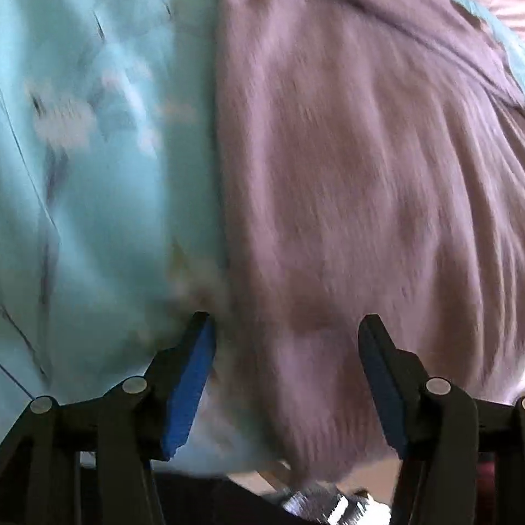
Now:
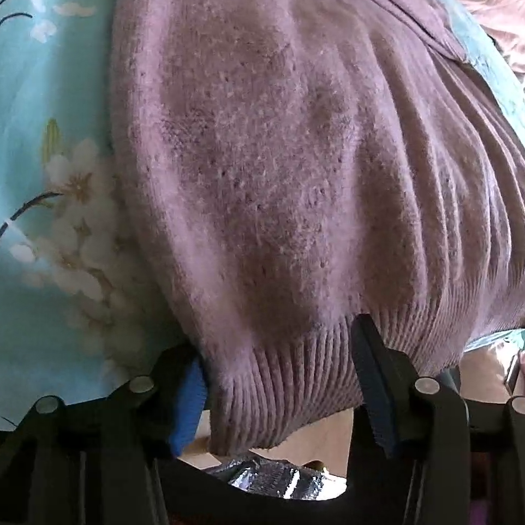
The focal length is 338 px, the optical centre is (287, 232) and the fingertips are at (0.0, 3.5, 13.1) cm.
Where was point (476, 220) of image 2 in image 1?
out of view
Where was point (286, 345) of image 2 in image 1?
[361, 408]
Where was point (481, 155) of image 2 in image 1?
out of view
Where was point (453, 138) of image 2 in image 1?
[515, 209]
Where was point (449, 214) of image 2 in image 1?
[507, 286]
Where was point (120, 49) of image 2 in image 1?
[232, 171]
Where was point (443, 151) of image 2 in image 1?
[506, 228]
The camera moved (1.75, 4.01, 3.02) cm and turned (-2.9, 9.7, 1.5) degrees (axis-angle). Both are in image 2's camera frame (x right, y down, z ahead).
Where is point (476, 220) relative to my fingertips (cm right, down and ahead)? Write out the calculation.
Match in image 1: out of view, so can't triangulate
Depth by eye ≈ 20.8 cm
Right of the camera ≈ 13.1 cm
Down from the camera ≈ -0.8 cm
From the fingertips = (right, down, depth) - fingertips = (13.1, -0.8, 20.8) - (0.0, 3.5, 13.1) = (13.1, -4.3, 7.7) cm
Is that point where the fingertips would close? no
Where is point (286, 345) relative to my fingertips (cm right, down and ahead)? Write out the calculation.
Match in image 1: (361, 408)
Lens distortion: too large to triangulate
Depth by eye ≈ 12.2 cm
Right of the camera = (x - centre x) * depth / focal length = (286 - 287) * 12.2 / 338 = 0.0 cm
Down from the camera = (y - centre y) * depth / focal length = (345 - 232) * 12.2 / 338 = 4.1 cm
From the fingertips = (right, down, depth) - fingertips = (0.0, 4.1, 12.2) - (0.0, 3.5, 13.1) = (0.0, 0.6, -0.9) cm
Is that point where the fingertips would close? yes
